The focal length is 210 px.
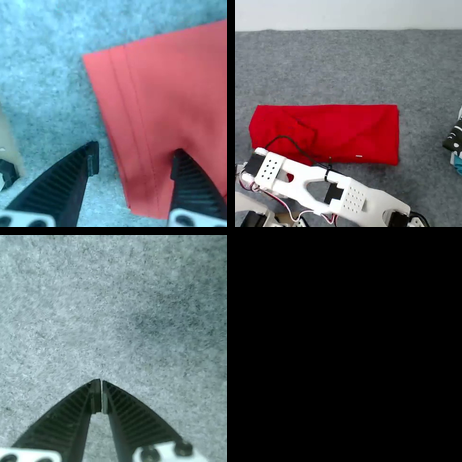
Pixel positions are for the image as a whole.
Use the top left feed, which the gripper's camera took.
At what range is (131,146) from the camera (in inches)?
4.57

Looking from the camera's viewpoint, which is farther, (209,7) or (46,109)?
(46,109)

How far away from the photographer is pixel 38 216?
73 millimetres

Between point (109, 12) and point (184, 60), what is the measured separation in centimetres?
3.6

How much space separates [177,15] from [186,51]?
15 mm

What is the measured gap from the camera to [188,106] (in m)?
0.101

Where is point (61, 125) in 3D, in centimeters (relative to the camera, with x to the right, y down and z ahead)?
(-2.7, 0.6, 11.1)

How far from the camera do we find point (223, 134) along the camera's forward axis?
0.353 feet

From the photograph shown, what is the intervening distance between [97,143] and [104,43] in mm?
54

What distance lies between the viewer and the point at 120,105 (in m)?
0.103

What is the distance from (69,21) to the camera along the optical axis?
83 mm

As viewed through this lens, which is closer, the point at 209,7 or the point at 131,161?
the point at 209,7

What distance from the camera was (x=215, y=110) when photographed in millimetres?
101

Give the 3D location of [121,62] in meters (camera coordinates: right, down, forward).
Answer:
(0.003, -0.022, 0.092)

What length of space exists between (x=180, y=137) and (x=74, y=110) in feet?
0.185

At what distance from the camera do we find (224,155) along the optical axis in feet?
0.373

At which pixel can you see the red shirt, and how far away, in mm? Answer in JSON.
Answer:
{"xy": [184, 94], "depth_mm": 98}

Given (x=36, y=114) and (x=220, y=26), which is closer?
(x=220, y=26)
